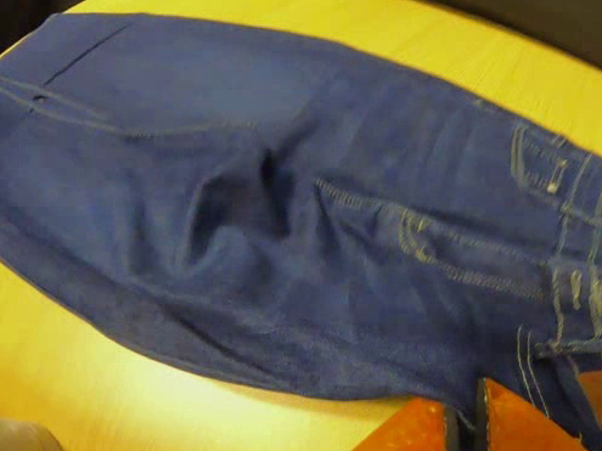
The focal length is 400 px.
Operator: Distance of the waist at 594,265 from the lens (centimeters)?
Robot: 21 centimeters
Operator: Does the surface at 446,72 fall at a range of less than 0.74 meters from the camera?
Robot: Yes
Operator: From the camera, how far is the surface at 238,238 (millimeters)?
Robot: 244 millimeters
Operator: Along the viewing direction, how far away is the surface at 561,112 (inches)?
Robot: 13 inches
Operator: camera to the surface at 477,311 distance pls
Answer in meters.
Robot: 0.21 meters
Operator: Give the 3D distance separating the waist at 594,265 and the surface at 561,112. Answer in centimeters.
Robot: 21 centimeters
